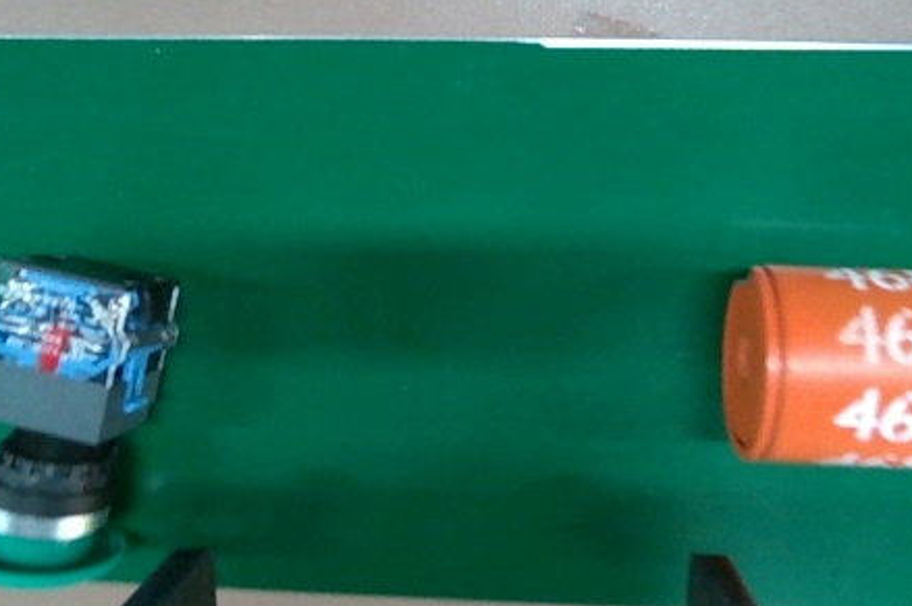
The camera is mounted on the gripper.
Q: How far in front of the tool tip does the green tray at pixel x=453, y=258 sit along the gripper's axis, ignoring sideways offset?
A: about 4.5 cm
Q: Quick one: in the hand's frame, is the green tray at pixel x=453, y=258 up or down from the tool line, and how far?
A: up: 6.1 cm
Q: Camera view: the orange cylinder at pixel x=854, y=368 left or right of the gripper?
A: right
